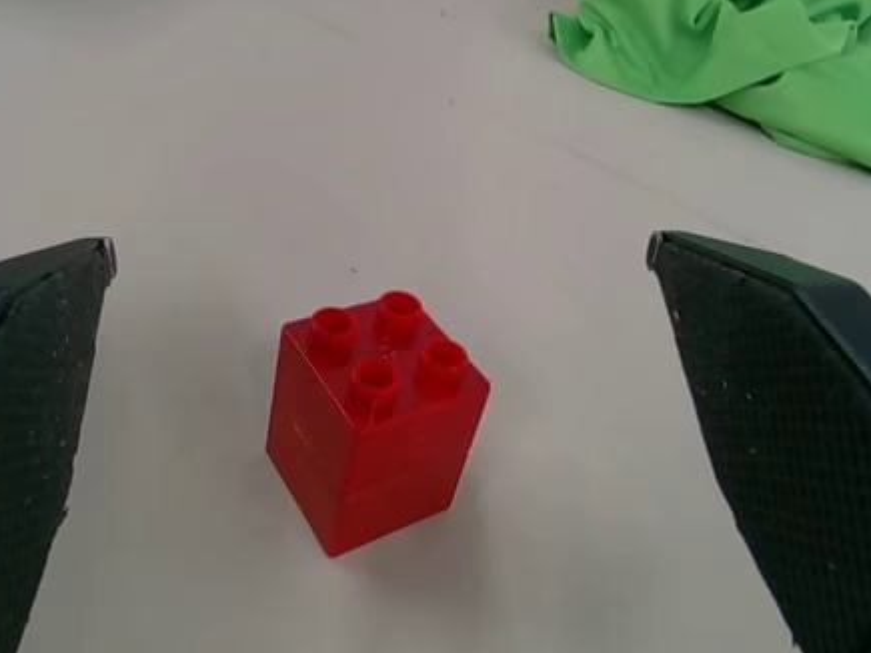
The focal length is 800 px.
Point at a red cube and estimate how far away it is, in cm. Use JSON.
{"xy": [381, 397], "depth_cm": 14.3}
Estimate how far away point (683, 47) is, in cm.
40.3
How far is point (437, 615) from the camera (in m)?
0.15
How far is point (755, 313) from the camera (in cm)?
8.0
